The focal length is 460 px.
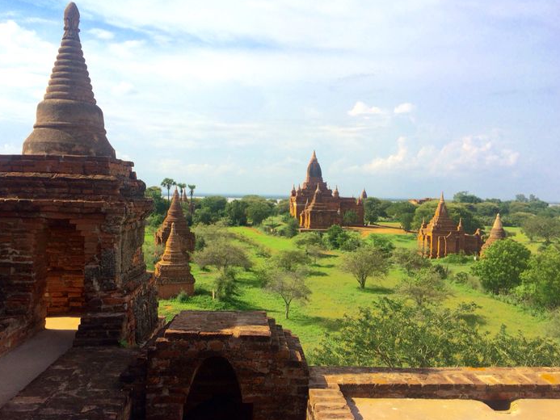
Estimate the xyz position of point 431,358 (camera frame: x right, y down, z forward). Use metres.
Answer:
(3.34, 3.28, 10.12)

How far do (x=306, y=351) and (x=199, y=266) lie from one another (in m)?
15.6

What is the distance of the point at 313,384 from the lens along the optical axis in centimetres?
421

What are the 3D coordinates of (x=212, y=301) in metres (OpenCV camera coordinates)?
(-2.78, 3.81, 18.93)

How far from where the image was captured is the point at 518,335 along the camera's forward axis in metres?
14.9

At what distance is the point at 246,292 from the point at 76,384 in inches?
682

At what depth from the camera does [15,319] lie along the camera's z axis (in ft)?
17.4

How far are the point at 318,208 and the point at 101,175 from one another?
4617 cm

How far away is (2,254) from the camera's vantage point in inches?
213

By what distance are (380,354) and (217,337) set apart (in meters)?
7.16

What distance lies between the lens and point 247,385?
160 inches

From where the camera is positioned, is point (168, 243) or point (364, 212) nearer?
point (168, 243)

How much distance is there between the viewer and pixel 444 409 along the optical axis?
4027 mm

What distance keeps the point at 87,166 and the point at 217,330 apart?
2.67 meters

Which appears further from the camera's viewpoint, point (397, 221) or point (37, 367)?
point (397, 221)

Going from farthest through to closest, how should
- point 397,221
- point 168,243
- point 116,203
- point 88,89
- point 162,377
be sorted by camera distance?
point 397,221, point 168,243, point 88,89, point 116,203, point 162,377

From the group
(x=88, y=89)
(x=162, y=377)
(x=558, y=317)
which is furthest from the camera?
(x=558, y=317)

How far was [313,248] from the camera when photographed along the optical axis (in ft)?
106

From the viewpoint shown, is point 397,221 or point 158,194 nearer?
point 158,194

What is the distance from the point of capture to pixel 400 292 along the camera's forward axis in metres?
20.3

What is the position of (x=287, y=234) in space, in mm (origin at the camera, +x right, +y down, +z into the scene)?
(748, 2536, 46807)

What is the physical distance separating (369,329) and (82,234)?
7.56 metres

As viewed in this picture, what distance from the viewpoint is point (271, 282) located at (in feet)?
63.8
